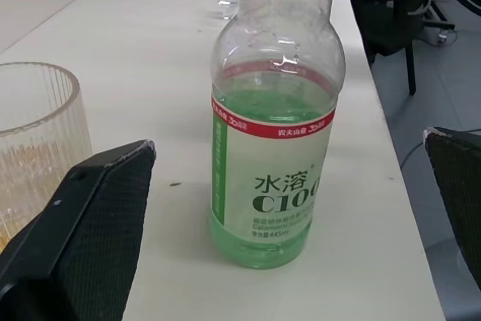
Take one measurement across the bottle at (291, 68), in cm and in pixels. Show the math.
Actual size ≈ 6.0 cm
Opposite edges: (211, 66), (344, 70)
Size in pixels = √((344 - 211)² + (70 - 66)²) = 133 px
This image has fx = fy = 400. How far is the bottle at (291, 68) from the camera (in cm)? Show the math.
Distance from the camera = focal length · actual size / size in pixels = 400 · 6.0 / 133 = 18.0 cm
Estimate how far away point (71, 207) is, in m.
0.066
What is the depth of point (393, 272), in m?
0.232
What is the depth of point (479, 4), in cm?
36.5
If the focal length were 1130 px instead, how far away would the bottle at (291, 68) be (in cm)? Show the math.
Distance from the camera = focal length · actual size / size in pixels = 1130 · 6.0 / 133 = 51.0 cm
